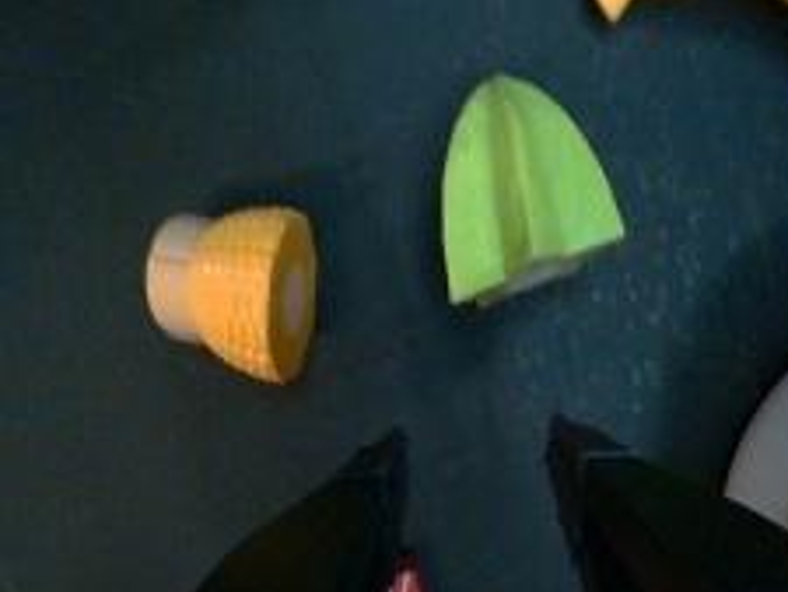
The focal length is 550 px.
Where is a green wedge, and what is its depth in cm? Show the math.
Location: (527, 194)
Edges: (441, 208), (593, 153)
Span in pixels = sqrt((593 - 441)^2 + (208 - 153)^2) = 162 px
True span ≈ 4.4 cm
Depth = focal length * true span / span in pixels = 550 * 4.4 / 162 = 14.9 cm
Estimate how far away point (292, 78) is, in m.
0.171
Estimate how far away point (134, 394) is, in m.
0.187
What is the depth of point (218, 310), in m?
0.150
